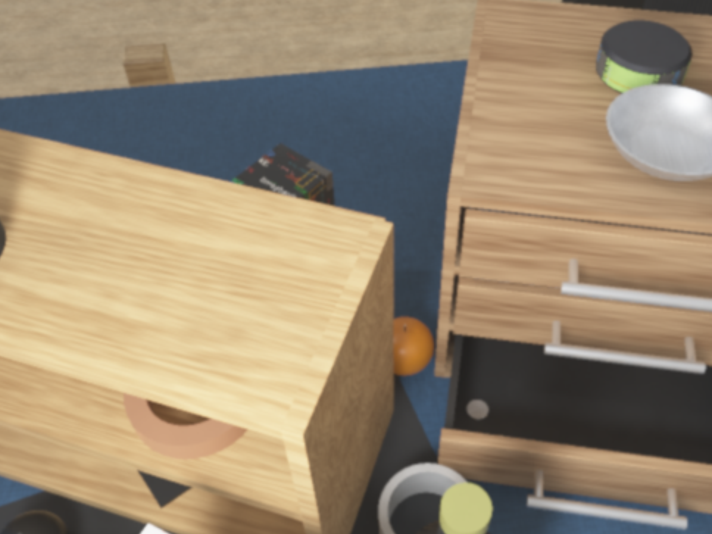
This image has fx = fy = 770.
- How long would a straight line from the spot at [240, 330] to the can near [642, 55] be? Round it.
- 44 centimeters.
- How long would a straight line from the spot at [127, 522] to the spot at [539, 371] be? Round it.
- 45 centimeters.
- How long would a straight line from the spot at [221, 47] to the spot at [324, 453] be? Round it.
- 225 centimeters.
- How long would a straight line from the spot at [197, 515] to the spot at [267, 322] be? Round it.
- 30 centimeters.
